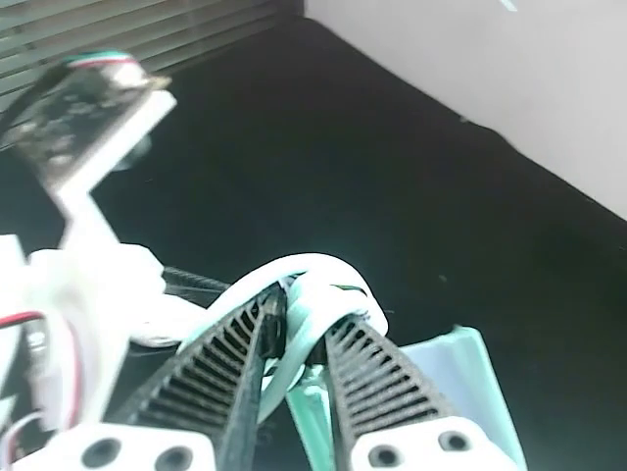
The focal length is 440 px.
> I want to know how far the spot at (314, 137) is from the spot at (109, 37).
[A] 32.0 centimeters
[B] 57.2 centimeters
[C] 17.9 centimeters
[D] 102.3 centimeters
A
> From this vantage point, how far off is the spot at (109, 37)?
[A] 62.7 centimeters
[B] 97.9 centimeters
A
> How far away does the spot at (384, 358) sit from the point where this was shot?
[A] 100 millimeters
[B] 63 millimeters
A
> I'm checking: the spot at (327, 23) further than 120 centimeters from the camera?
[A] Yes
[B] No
B
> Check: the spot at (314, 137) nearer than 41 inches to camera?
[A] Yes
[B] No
A
